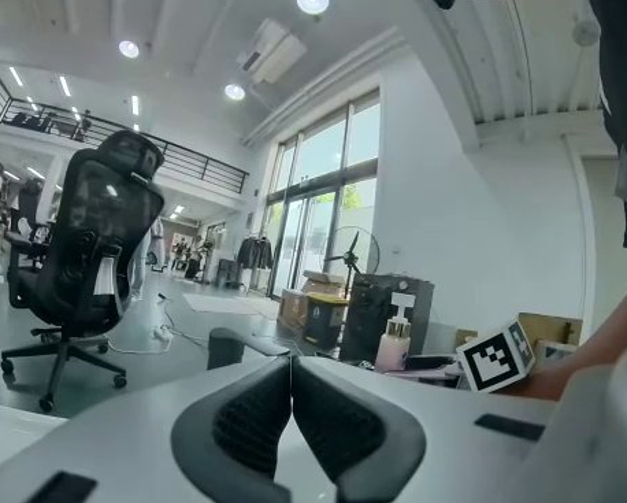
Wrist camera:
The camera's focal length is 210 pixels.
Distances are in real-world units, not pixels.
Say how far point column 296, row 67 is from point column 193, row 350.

~621 centimetres

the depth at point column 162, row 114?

~479 centimetres

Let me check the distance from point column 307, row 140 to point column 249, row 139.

~248 centimetres

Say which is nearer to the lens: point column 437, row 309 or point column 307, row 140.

point column 437, row 309

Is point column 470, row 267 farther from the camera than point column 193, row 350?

yes

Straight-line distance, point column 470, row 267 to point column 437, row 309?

~57 centimetres

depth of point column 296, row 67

~429 centimetres

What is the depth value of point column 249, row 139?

~657 centimetres

